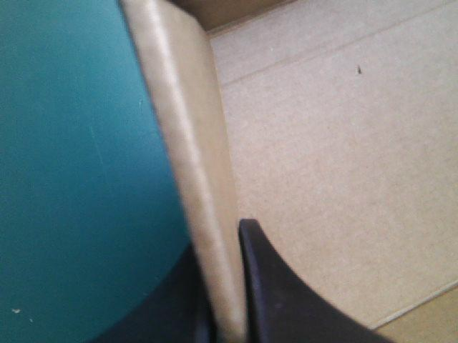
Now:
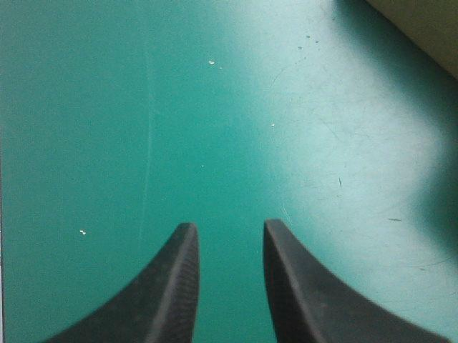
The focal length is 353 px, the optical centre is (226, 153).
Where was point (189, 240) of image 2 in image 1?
on the gripper
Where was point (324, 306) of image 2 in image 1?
on the gripper
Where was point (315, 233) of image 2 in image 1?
out of view
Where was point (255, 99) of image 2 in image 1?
out of view
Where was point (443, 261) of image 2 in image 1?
out of view
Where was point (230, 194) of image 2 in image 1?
out of view
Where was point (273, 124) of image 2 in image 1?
out of view
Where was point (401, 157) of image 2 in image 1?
out of view
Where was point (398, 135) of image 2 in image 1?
out of view
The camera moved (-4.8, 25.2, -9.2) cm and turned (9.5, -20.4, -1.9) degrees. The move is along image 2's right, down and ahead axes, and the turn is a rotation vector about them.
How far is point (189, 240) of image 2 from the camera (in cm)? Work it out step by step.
Match in image 1: it moves with the camera, so can't triangulate
Depth ≈ 10.1 cm
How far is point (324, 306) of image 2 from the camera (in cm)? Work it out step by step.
Match in image 1: it moves with the camera, so can't triangulate
Depth ≈ 6.9 cm
